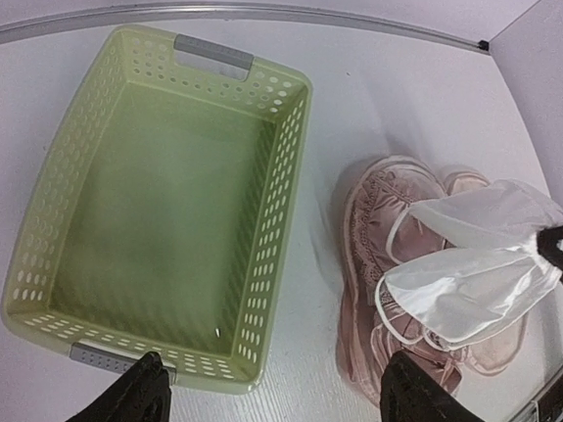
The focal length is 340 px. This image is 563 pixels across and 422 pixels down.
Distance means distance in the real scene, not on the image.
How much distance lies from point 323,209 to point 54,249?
0.938ft

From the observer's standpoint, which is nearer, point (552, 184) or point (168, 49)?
point (168, 49)

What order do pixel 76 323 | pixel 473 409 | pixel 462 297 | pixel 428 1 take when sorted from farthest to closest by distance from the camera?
1. pixel 428 1
2. pixel 473 409
3. pixel 76 323
4. pixel 462 297

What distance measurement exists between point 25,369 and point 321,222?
354 millimetres

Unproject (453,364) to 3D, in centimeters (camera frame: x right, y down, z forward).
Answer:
(20.8, 18.8, 34.0)

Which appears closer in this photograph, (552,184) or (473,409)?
(473,409)

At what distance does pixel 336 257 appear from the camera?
1.206ft

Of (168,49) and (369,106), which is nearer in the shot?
(168,49)

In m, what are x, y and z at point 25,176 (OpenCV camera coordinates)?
(-0.269, -0.034, 0.280)

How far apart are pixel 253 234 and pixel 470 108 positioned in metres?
0.473

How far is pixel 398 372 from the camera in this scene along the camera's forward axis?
0.085 metres

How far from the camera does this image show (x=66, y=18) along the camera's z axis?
347 mm

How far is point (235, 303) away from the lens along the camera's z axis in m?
0.318

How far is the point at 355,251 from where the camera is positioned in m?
0.336

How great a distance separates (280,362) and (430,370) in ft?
0.587

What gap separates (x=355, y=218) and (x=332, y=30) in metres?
0.313

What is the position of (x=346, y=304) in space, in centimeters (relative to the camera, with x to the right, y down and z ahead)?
(7.0, 10.1, 35.1)

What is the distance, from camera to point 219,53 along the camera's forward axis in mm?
292

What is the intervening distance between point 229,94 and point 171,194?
0.125 m

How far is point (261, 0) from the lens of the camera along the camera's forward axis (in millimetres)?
449

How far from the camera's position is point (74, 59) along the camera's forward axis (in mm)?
327

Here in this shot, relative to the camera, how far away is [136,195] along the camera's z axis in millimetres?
313

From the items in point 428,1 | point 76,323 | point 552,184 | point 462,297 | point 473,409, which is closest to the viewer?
point 462,297
